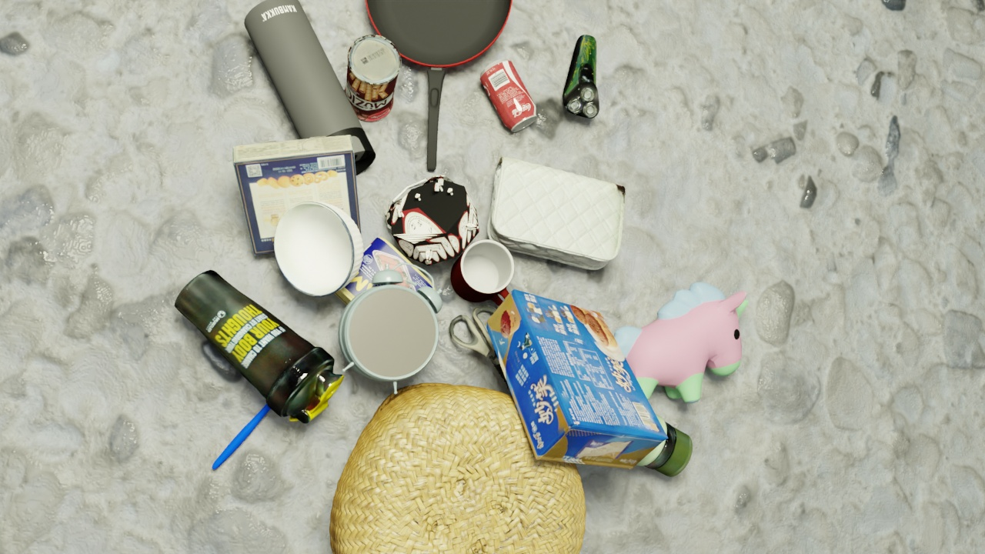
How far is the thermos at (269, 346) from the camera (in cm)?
87.6
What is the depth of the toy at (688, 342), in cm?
100.3
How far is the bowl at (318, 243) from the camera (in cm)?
88.9
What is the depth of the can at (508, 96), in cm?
103.9
